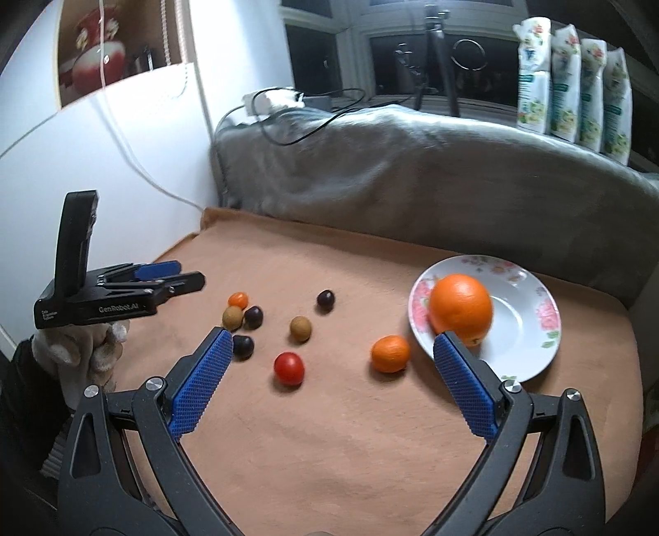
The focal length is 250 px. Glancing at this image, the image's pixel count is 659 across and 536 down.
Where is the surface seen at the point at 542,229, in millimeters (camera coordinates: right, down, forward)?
(260, -38, 231)

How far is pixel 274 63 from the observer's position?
53.0cm

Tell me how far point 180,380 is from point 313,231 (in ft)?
1.23

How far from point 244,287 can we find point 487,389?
33.9 cm

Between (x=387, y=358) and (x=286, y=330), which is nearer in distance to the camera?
(x=387, y=358)

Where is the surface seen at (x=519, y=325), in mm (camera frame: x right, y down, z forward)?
(210, 72, 219)

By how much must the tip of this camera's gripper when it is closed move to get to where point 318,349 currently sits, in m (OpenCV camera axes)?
(-0.014, 0.057, 0.128)

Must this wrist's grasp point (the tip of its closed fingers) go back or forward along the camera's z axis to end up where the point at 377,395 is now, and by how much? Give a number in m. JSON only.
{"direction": "forward", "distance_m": 0.075}

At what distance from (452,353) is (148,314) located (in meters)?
0.20

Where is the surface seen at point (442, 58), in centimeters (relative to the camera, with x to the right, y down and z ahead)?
(16.6, -30.3, 26.3)

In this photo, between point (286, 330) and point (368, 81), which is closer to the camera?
point (286, 330)

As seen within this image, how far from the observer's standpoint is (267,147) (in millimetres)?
396

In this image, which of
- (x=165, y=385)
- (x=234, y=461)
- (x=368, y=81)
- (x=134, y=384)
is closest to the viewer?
(x=165, y=385)

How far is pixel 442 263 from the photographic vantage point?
290 millimetres

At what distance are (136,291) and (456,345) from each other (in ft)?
0.69

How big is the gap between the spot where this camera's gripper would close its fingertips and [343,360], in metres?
0.13

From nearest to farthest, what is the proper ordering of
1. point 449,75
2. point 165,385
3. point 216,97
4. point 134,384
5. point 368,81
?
point 165,385, point 134,384, point 449,75, point 216,97, point 368,81

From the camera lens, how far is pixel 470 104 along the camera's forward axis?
734mm

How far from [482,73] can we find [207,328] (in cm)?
173.3

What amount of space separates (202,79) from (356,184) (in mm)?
428

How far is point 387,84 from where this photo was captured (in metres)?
0.90

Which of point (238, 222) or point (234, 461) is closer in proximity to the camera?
point (234, 461)

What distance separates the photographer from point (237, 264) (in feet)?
1.32

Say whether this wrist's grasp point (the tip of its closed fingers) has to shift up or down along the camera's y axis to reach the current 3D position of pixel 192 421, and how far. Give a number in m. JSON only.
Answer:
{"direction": "down", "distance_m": 0.019}

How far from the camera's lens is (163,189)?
41.8 cm

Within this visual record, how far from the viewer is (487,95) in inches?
39.69

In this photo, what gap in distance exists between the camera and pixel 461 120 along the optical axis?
0.786ft
